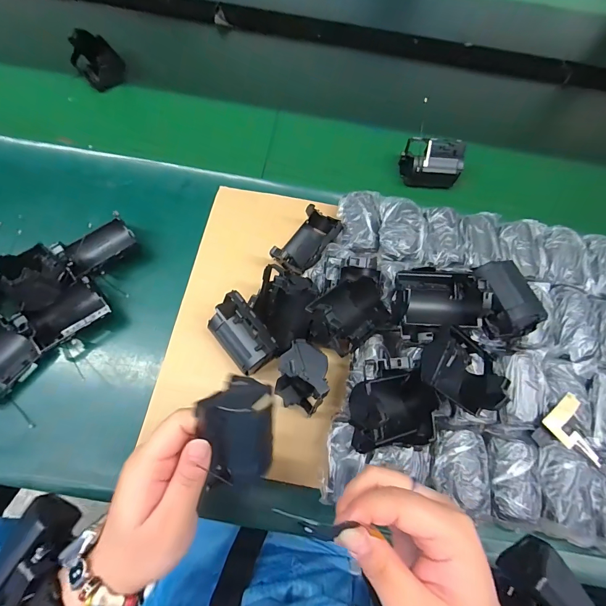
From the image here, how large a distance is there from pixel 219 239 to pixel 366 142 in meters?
0.269

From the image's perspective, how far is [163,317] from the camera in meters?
0.361

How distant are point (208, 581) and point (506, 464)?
0.335m

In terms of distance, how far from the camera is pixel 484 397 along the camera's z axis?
0.288m

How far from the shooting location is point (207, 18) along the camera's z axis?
54.5cm

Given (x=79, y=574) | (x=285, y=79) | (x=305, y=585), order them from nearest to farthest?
(x=79, y=574) < (x=305, y=585) < (x=285, y=79)

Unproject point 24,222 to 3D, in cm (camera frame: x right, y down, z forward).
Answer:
(-31.4, -9.1, 38.7)

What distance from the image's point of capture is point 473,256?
13.68 inches

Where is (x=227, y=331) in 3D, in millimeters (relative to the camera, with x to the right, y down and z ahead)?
(-71, 27, 321)

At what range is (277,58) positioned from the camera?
0.606m

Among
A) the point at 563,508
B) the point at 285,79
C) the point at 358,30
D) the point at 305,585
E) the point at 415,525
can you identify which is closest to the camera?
the point at 415,525

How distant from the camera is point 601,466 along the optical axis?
0.292m

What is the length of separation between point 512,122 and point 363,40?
69.4 cm

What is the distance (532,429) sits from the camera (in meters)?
0.305

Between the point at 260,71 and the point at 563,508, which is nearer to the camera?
the point at 563,508

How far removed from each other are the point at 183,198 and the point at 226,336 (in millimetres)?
192

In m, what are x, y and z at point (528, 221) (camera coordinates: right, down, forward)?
(0.242, -0.087, 0.368)

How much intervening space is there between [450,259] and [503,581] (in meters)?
0.256

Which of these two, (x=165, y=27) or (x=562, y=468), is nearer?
(x=562, y=468)

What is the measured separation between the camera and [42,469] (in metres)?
0.312

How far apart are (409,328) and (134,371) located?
0.270 meters

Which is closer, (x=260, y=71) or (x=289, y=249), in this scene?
(x=289, y=249)

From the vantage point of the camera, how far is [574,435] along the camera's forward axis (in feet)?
0.973
